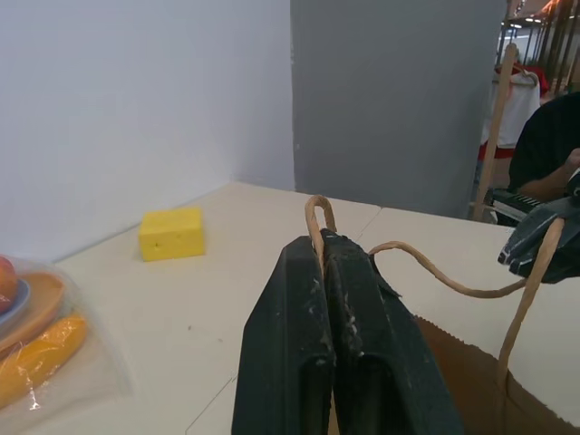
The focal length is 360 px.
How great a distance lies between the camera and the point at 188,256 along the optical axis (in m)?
0.588

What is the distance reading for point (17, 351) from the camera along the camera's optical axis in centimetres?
33.6

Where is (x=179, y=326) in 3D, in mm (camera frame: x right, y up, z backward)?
(-129, -128, -429)

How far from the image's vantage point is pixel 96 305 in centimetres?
46.6

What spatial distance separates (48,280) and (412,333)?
52.5 cm

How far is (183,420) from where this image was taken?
31.4 centimetres

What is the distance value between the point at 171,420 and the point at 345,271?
316mm

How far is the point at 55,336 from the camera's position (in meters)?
0.366

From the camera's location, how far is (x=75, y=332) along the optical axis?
1.276 feet

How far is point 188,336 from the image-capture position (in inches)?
16.23

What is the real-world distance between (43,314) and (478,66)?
986 mm

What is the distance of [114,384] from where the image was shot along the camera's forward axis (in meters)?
0.348

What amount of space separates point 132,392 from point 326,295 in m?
0.344

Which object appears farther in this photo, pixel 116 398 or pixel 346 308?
pixel 116 398

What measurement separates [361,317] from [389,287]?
0.012 metres

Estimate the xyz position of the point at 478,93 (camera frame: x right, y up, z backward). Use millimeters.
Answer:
(472, 314, -870)

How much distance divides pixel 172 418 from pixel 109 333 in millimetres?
154

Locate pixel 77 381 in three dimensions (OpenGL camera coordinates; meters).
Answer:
(-0.206, -0.159, -0.348)

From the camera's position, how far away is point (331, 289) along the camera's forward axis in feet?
0.232
